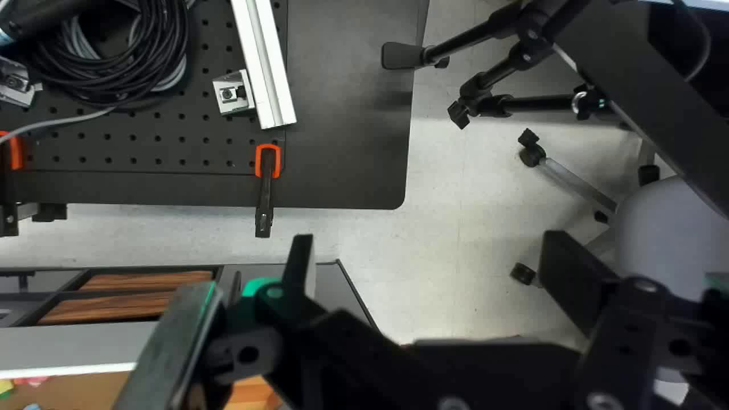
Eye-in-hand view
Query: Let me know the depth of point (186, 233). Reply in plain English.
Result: In camera coordinates, point (186, 233) has a depth of 115.9 cm.
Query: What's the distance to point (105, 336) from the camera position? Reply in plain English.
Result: In camera coordinates, point (105, 336) has a depth of 73.3 cm.
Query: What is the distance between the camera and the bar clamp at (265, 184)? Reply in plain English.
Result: The camera sees the bar clamp at (265, 184) at a depth of 59.4 cm.
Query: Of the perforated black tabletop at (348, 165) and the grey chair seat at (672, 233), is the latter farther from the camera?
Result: Yes.
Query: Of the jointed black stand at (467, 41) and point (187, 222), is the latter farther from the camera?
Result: Yes.
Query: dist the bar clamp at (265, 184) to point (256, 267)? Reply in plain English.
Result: Point (256, 267) lies at a distance from the bar clamp at (265, 184) of about 63.8 cm.
